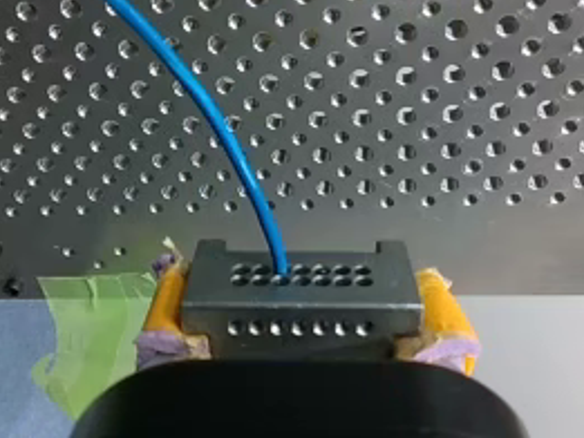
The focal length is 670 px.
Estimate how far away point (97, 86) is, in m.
0.31
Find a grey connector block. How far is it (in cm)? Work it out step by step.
Location: (327, 311)
Edge pixels: (184, 300), (419, 300)
Apparent size = 419 - 184 = 235 px
Actual size ≈ 4.3 cm
Depth = focal length * actual size / apparent size = 670 * 4.3 / 235 = 12.3 cm
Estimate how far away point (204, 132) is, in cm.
32.0
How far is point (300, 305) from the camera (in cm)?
12.3
